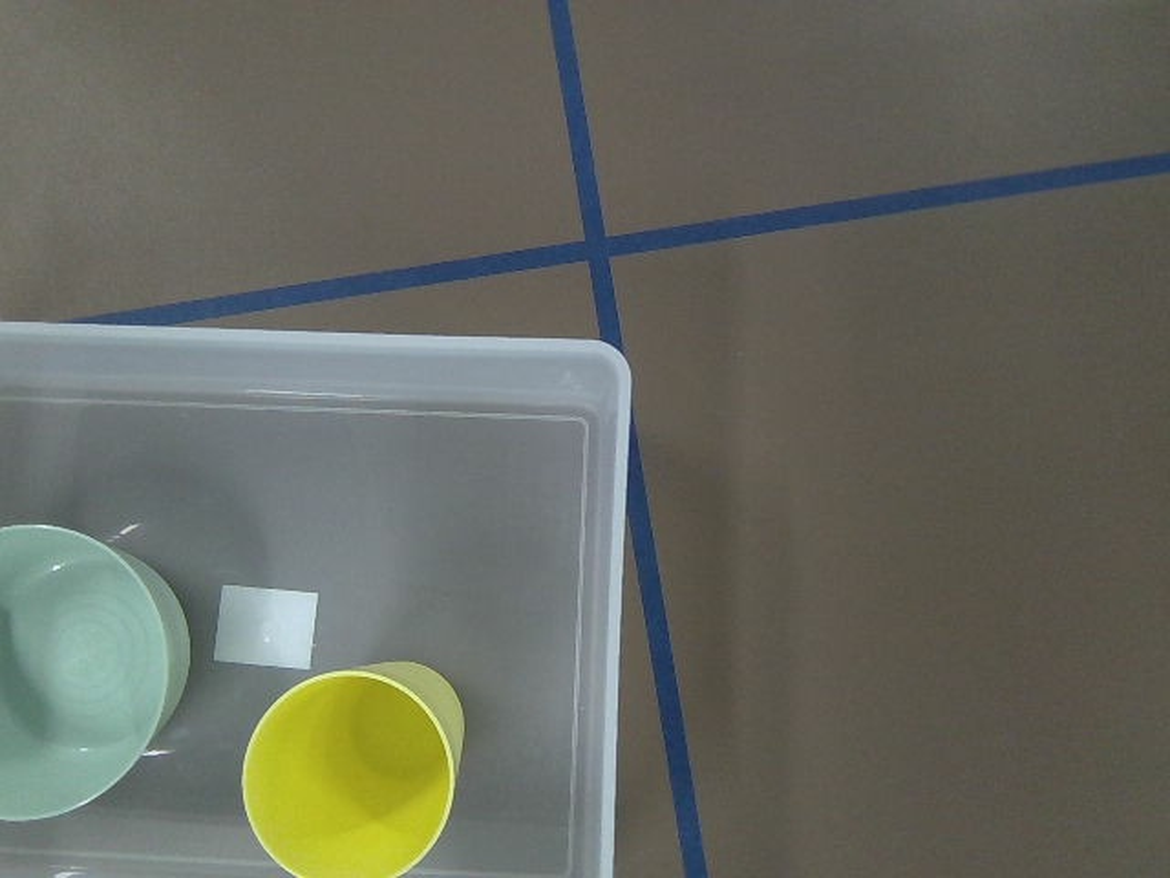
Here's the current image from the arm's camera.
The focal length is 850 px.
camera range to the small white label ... 39.6 centimetres
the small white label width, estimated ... 4.5 centimetres
